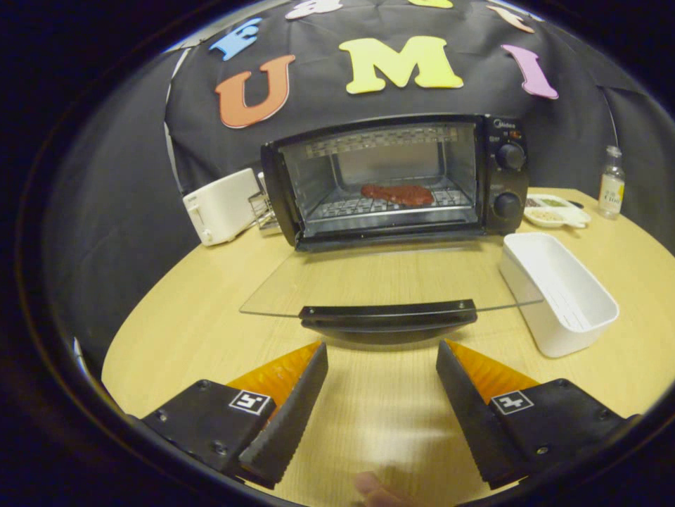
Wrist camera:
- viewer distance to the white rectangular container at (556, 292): 14.0 centimetres
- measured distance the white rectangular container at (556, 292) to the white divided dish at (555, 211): 24.9 centimetres
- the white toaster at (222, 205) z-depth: 46.5 centimetres
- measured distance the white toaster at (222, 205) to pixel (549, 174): 94.3 centimetres
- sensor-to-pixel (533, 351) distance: 11.5 centimetres
